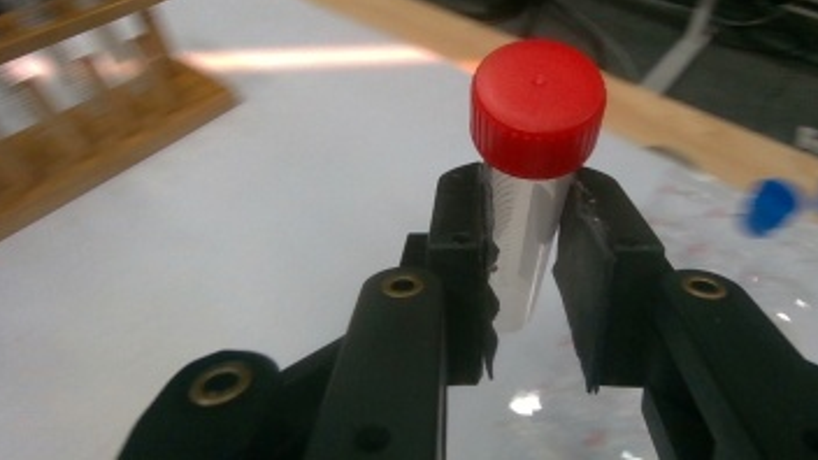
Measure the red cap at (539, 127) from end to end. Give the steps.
True size ≈ 1.9 cm
Opposite edges: (539, 40), (539, 177)
Size in pixels = 177 - 40 = 137 px
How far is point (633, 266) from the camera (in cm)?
7.2
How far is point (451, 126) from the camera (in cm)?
37.5
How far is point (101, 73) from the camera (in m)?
0.302
